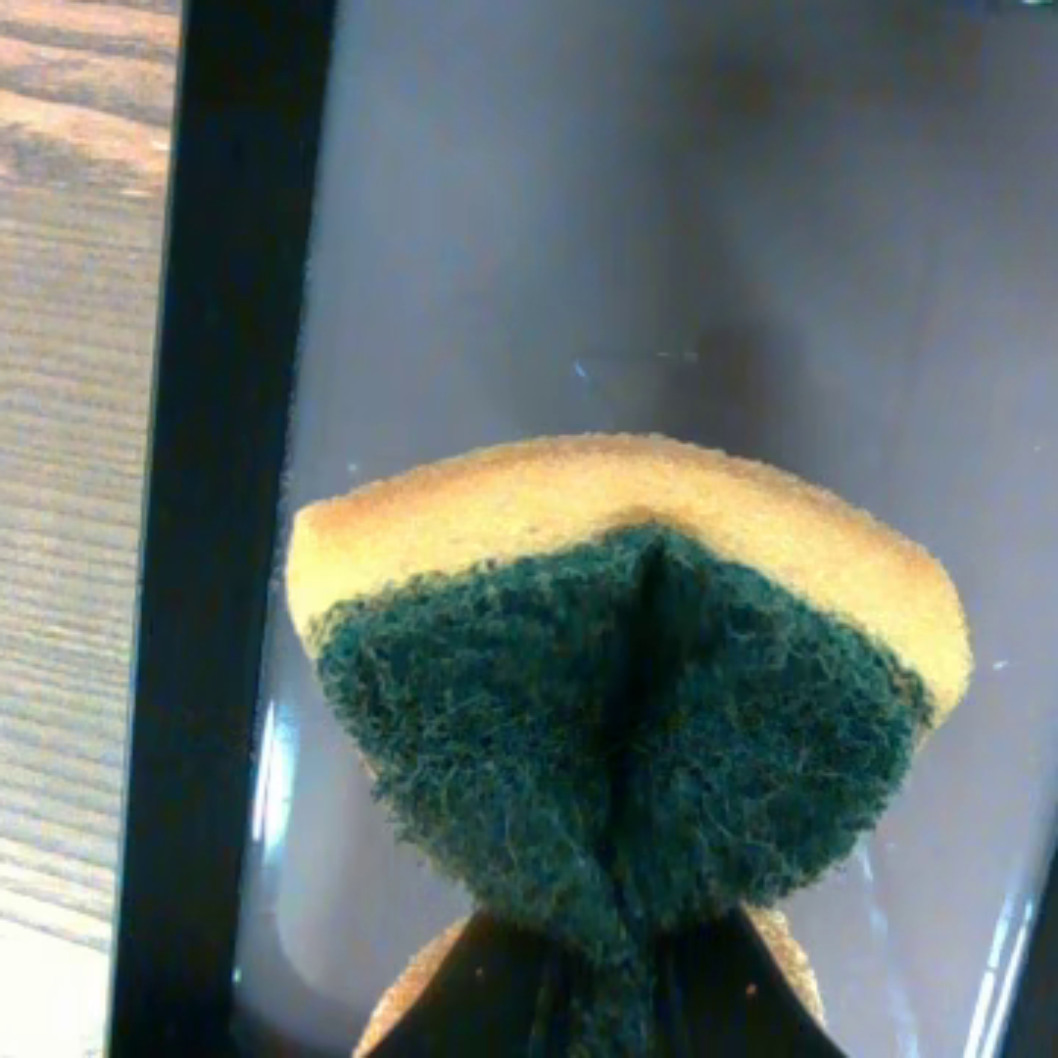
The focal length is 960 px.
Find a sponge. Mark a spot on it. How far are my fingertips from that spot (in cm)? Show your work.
Where the fingertips would meet: at (604, 868), depth ≈ 9.5 cm
Sponge: at (642, 648), depth ≈ 7.8 cm
Forward = object depth - fingertip depth = 7.8 - 9.5 = -1.7 cm
Right of the fingertips ≈ 0.3 cm
Down from the fingertips ≈ -2.4 cm
Distance = √(forward² + right² + down²) = √((-1.7)² + 0.3² + (-2.4)²) = 3.0 cm
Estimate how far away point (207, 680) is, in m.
0.190
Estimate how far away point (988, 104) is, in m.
0.176
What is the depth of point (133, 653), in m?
0.169
